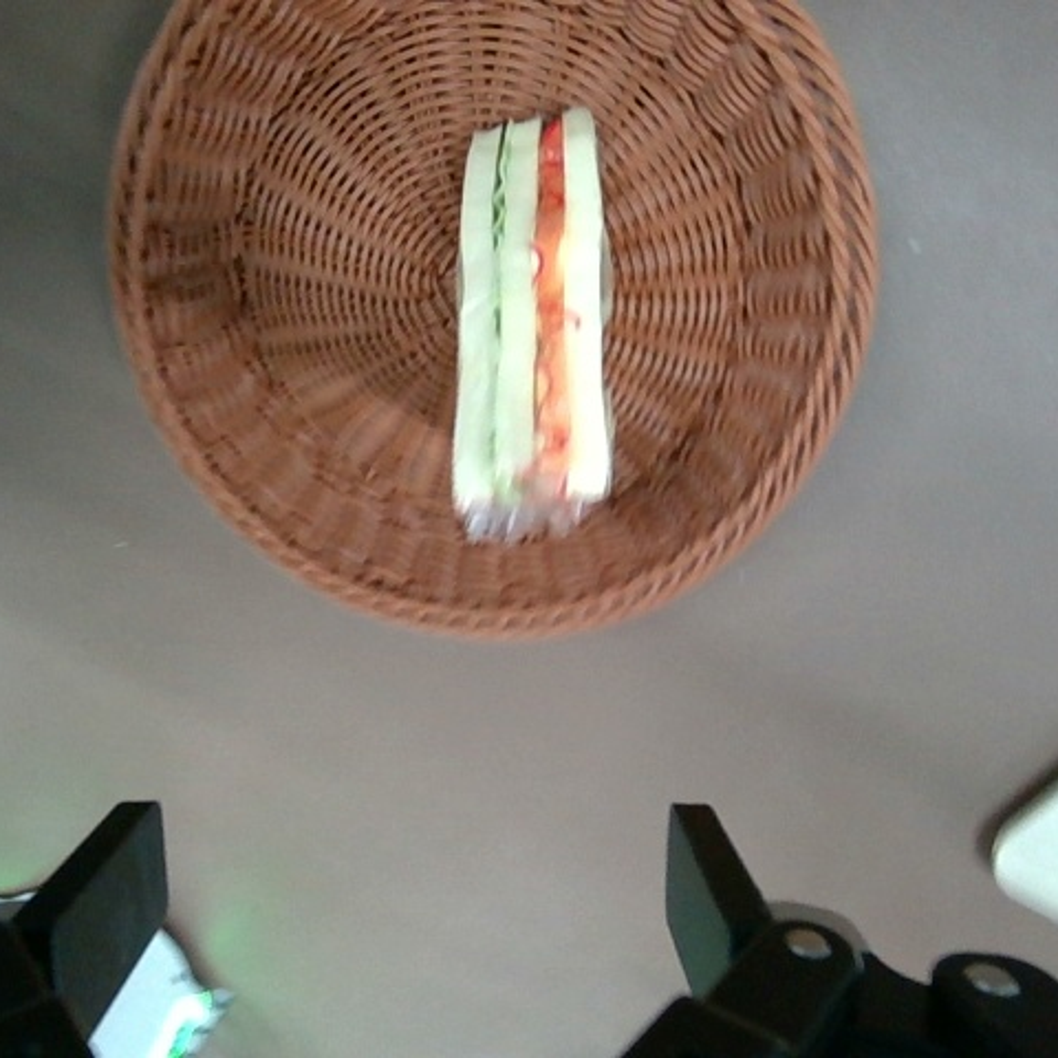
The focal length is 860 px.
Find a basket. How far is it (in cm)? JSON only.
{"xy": [261, 397], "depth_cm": 39.6}
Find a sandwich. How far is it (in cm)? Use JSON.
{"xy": [534, 329], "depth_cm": 29.0}
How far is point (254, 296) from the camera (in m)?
0.382
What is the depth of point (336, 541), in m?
0.400
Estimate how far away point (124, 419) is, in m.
0.425
